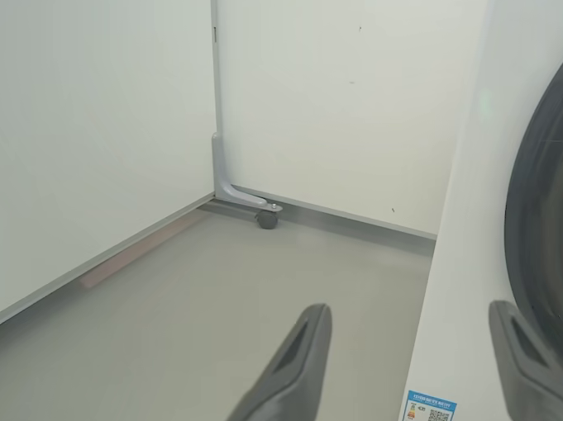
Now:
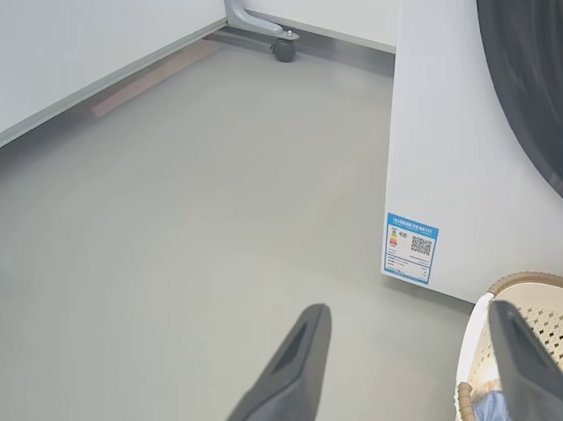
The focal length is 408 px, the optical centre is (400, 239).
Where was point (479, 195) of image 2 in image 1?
[495, 374]
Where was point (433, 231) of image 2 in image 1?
[451, 405]
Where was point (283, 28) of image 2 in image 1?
[267, 201]
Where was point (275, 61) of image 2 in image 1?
[259, 228]
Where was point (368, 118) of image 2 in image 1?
[353, 281]
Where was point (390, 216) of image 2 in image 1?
[411, 393]
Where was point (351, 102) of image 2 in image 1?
[336, 266]
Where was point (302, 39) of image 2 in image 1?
[285, 209]
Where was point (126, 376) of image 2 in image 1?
out of view
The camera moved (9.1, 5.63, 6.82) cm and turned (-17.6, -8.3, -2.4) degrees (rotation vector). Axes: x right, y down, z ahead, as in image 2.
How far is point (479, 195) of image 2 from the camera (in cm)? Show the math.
In image 1: (495, 374)
Lens distortion: small
With the camera's turn undone = (495, 374) rotated by (17.6, 8.3, 2.4) degrees = (550, 252)
Disparity in x = 550 - 479 = 71 px
Pixels from centre = 550 - 400 = 150 px
Depth = (focal length × move right - pixels from centre × move ahead) / disparity = (408 × 9.1 - 150 × 6.82) / 71 = (3712.8 - 1023) / 71 = 2689.8 / 71 = 37.9 cm
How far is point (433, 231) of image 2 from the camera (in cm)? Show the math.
In image 1: (451, 405)
Lens distortion: small
With the camera's turn undone = (451, 405) rotated by (17.6, 8.3, 2.4) degrees = (503, 277)
Disparity in x = 503 - 433 = 70 px
Pixels from centre = 503 - 400 = 103 px
Depth = (focal length × move right - pixels from centre × move ahead) / disparity = (408 × 9.1 - 103 × 6.82) / 70 = (3712.8 - 702.46) / 70 = 3010.34 / 70 = 43.0 cm
